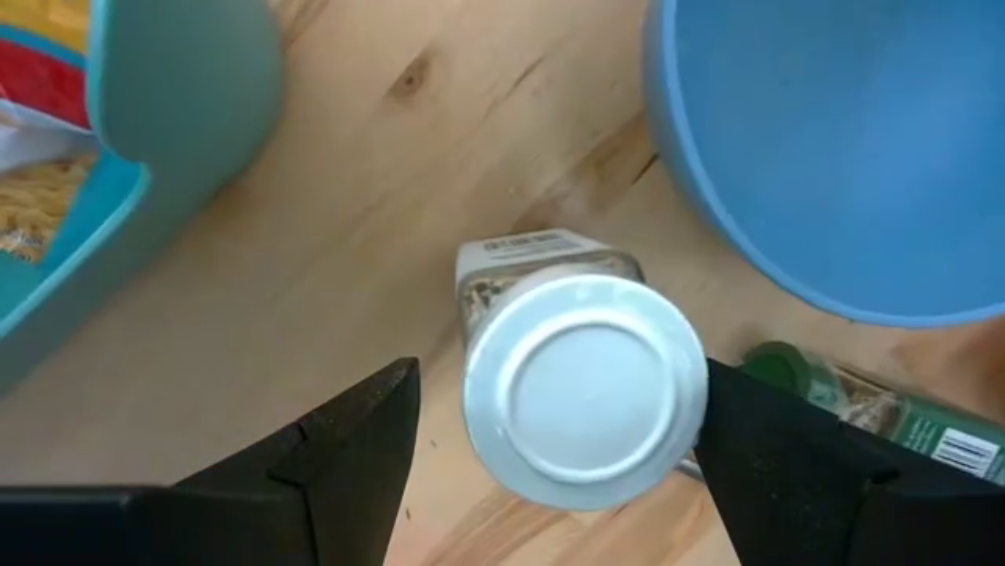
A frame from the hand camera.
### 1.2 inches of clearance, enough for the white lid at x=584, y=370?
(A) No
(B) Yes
A

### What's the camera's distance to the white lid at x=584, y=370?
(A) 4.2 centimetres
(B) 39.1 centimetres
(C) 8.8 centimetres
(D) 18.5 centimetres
C

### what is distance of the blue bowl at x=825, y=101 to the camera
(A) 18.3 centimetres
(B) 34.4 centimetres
A

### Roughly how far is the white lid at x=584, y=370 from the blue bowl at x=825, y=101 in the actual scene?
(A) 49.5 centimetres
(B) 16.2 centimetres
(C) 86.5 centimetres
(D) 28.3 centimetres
B

